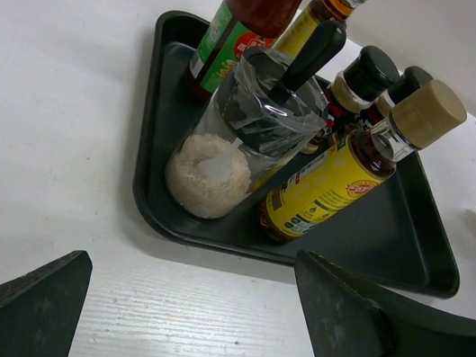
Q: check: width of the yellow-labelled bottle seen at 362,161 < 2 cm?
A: Nope.
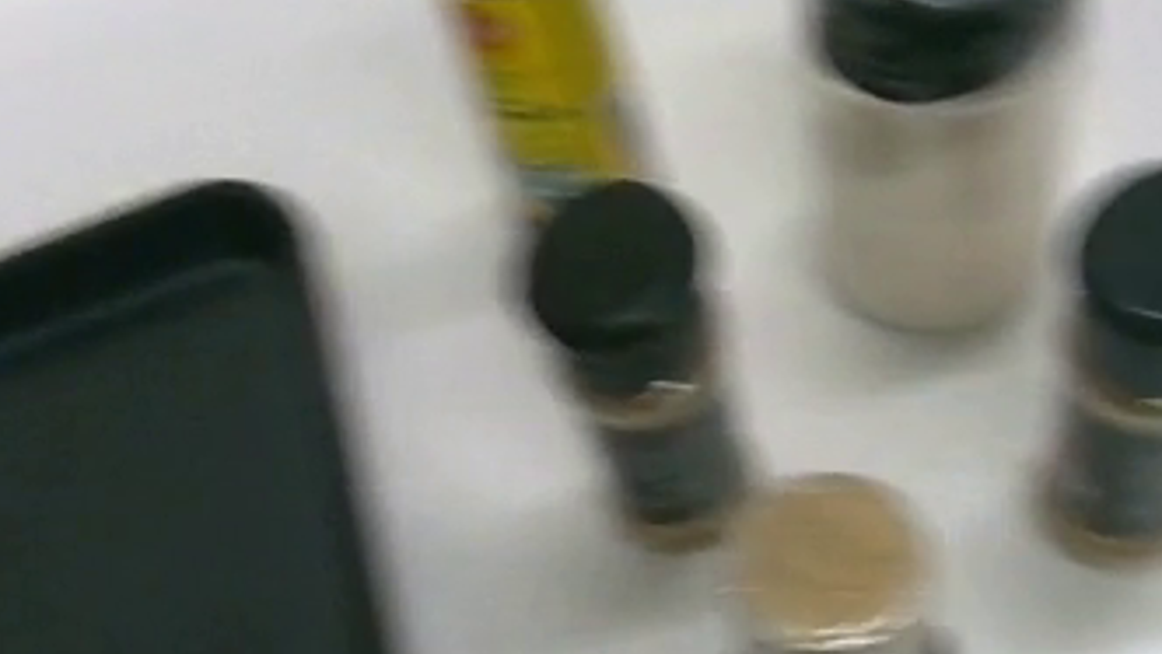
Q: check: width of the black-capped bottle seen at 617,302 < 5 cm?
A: Yep.
